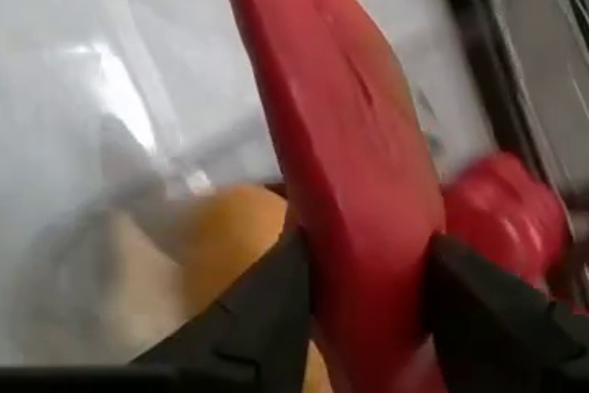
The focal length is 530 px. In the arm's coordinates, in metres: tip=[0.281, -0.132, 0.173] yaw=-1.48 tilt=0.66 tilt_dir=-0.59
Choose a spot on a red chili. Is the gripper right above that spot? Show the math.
Red chili: pixel (336, 180)
Going straight down, the gripper lands at: (368, 258)
Error right in the picture ≈ -0.013 m
Error up in the picture ≈ 0.014 m
Picture right, in the arm's axes = (cos(yaw), sin(yaw)) = (cos(-1.48), sin(-1.48)) = (0.091, -0.996)
Picture up, in the arm's axes = (-sin(yaw), cos(yaw)) = (0.996, 0.091)
Move = error right × picture right + error up × picture up = -0.013 × (0.091, -0.996) + 0.014 × (0.996, 0.091) = (0.013, 0.014) m
New position = tip + move = (0.281, -0.132) + (0.013, 0.014) = (0.294, -0.118) m
Length of the move = √(0.013² + 0.014²) = 0.019 m
Lined up (within 0.02 m)? 0.019 < 0.02, so yes
